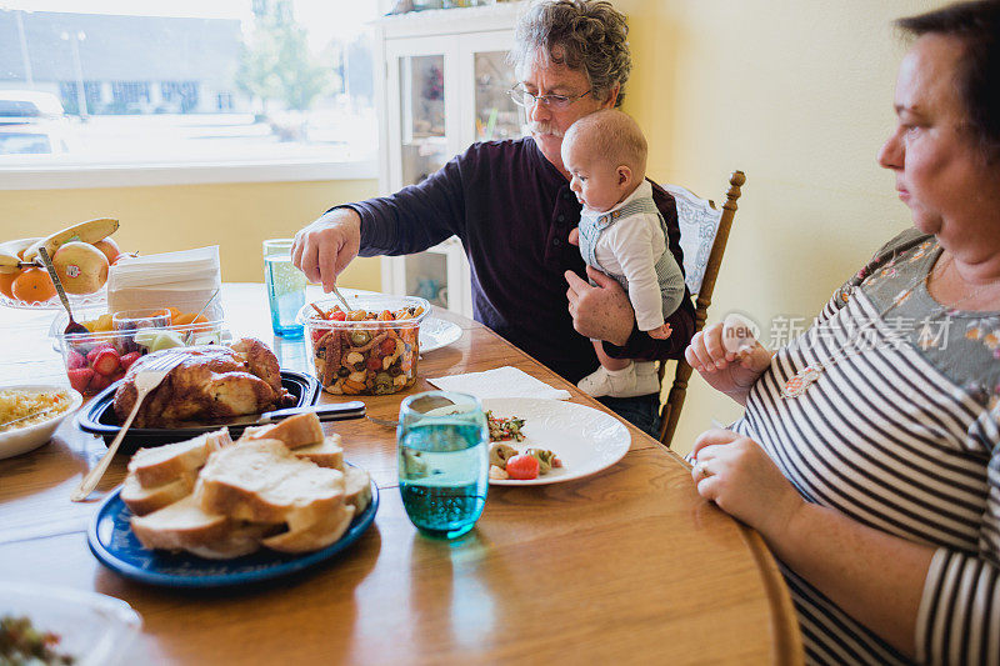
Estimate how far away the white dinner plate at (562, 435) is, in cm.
113.1
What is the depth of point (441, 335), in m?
1.625
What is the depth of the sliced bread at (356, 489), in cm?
83.2
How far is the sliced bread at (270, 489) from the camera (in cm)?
75.7
